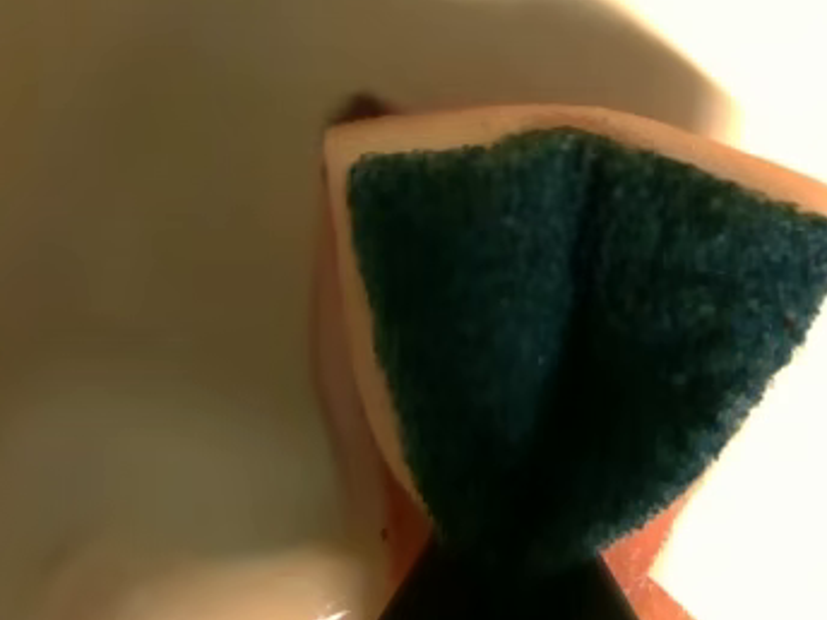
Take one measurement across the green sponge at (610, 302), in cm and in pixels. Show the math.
Real size ~ 4.2 cm
Edge pixels: (585, 132), (643, 522)
Size in pixels = sqrt((643 - 585)**2 + (522 - 132)**2) = 394 px
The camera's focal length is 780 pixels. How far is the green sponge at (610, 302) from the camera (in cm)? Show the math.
Depth = focal length * real size / size in pixels = 780 * 4.2 / 394 = 8.3 cm
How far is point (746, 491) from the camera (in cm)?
12.9
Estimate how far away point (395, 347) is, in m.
0.081
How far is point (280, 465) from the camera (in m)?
0.100
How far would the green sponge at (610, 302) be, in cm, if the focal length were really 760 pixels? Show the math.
Depth = focal length * real size / size in pixels = 760 * 4.2 / 394 = 8.1 cm
